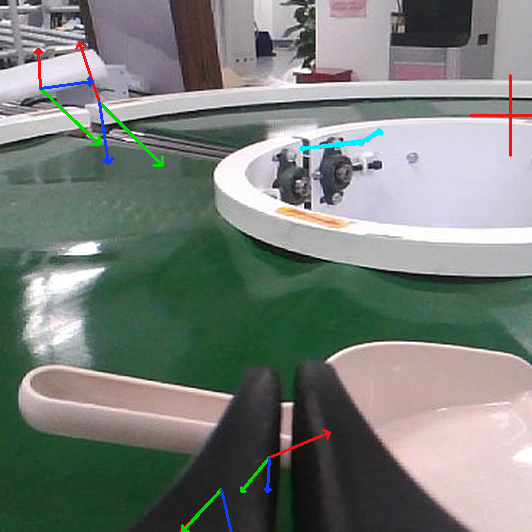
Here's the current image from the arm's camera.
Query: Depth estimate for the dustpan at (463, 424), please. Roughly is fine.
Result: 42 centimetres
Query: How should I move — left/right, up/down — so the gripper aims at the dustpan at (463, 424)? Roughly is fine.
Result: right: 11 centimetres, down: 19 centimetres
